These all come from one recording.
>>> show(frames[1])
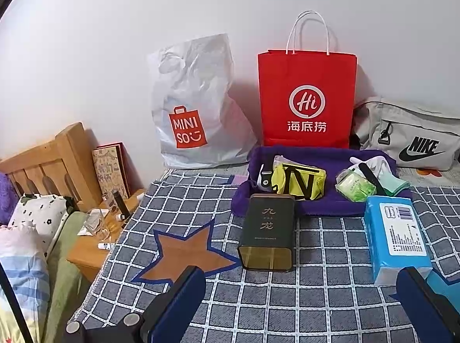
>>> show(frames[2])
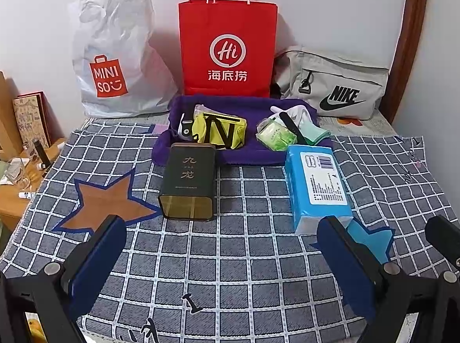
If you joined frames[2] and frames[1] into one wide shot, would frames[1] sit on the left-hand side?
yes
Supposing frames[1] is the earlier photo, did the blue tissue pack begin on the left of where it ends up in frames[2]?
no
